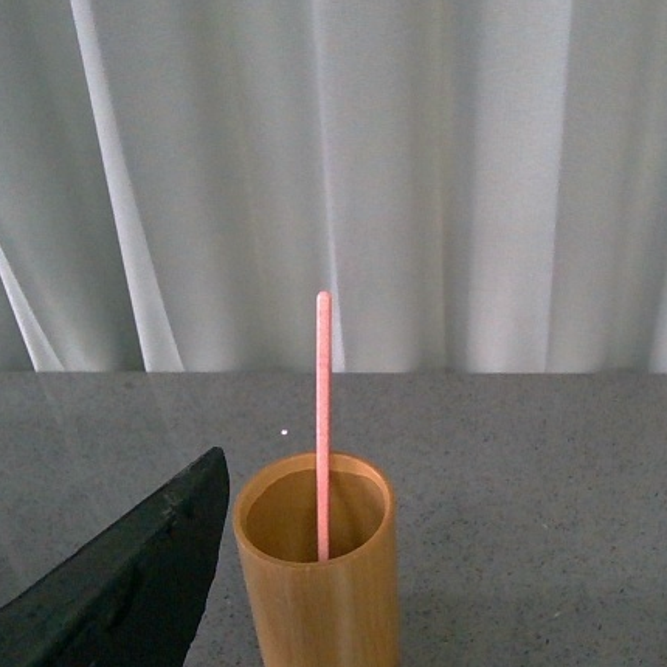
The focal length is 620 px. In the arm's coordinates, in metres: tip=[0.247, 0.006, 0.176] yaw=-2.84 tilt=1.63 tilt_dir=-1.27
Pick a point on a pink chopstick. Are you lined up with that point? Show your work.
Pink chopstick: pixel (323, 303)
Going straight down, the gripper lands: below the image
Offset right in the image ≈ -0.064 m
Offset up in the image ≈ 0.226 m
Image right, in the arm's axes = (cos(yaw), sin(yaw)) = (cos(-2.84), sin(-2.84)) = (-0.955, -0.297)
Image up, in the arm's axes = (-sin(yaw), cos(yaw)) = (0.297, -0.955)
Move = offset right * image right + offset up * image up = -0.064 * (-0.955, -0.297) + 0.226 * (0.297, -0.955) = (0.128, -0.197) m
Target = tip + move = (0.247, 0.006) + (0.128, -0.197) = (0.375, -0.191) m
Distance to move = sqrt(0.128^2 + (-0.197)^2) = 0.235 m
Lined up (within 0.02 m)? 0.235 >= 0.02, so no
